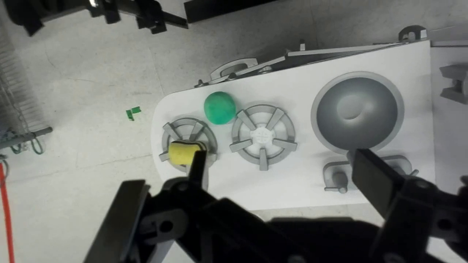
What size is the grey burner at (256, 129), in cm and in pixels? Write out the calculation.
Actual span ≈ 13.6 cm
Opposite edges: (237, 117), (290, 152)
Apparent span = √((290 − 237)² + (152 − 117)²) = 64 px
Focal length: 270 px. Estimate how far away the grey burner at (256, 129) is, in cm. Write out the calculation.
Distance from the camera = focal length × actual span / apparent span = 270 × 13.6 / 64 = 57.4 cm
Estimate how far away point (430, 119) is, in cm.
49.0
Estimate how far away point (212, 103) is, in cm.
55.1
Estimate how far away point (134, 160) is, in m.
1.276
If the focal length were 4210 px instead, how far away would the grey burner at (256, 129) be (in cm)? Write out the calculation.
Distance from the camera = focal length × actual span / apparent span = 4210 × 13.6 / 64 = 894.6 cm
